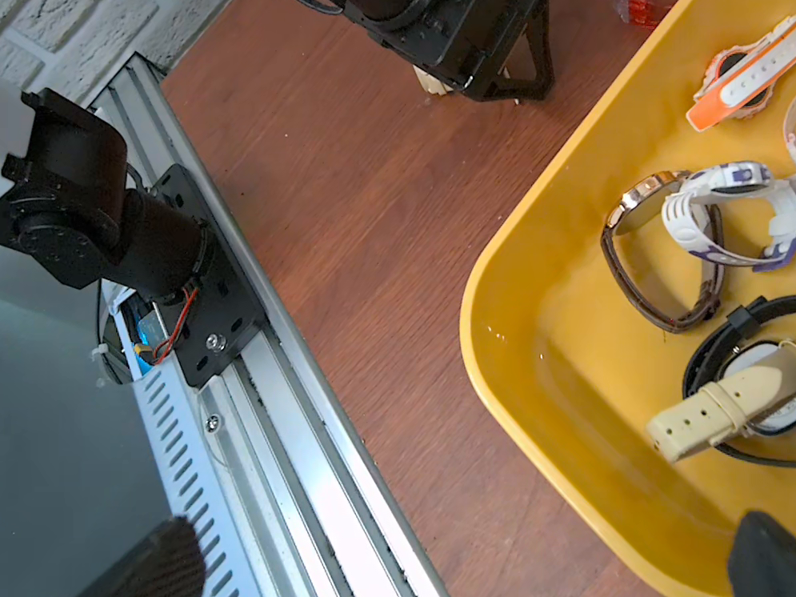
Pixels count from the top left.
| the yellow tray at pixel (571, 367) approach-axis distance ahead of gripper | 0.155 metres. |
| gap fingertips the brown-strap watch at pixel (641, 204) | 0.195 metres. |
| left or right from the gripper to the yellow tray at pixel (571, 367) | Right. |
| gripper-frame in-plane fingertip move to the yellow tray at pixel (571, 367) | Right by 0.048 metres, then down by 0.086 metres. |
